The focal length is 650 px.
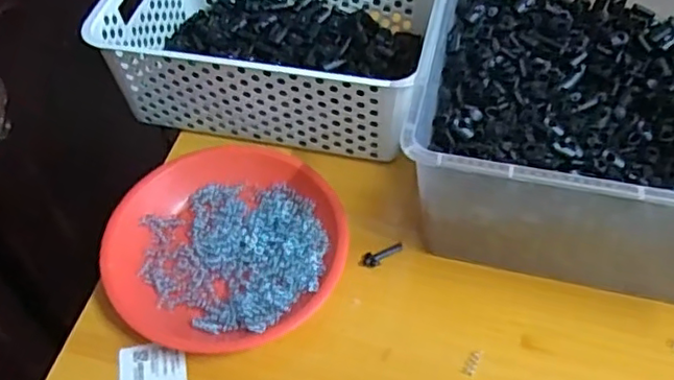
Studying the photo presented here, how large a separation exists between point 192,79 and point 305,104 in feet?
0.34

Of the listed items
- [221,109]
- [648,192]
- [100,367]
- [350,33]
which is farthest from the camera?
[350,33]

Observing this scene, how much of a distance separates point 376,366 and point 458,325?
70 millimetres

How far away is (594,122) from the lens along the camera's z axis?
1.935 ft

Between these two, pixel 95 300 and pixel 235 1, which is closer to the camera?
pixel 95 300

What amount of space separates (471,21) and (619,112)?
156mm

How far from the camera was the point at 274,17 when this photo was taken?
68.0cm

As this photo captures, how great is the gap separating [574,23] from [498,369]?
32.7 centimetres

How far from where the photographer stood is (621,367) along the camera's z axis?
0.48 meters

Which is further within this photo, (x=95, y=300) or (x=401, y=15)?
(x=401, y=15)

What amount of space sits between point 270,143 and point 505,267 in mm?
239

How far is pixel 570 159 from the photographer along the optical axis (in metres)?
0.54

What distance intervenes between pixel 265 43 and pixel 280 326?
1.015 feet

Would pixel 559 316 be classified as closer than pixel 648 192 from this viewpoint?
No

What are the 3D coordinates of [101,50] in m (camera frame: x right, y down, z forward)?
(-0.209, -0.124, 0.565)

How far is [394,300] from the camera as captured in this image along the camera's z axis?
51.4 centimetres

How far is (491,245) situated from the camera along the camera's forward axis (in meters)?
0.51

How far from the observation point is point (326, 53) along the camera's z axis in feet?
2.12

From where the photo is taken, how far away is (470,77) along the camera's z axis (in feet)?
1.89

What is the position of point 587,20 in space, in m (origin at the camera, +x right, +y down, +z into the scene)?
(0.231, -0.157, 0.611)

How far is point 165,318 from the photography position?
0.50 m

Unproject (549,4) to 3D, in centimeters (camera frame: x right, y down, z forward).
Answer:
(19.7, -17.2, 61.2)

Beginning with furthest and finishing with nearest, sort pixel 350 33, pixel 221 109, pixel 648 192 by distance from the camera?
pixel 350 33, pixel 221 109, pixel 648 192
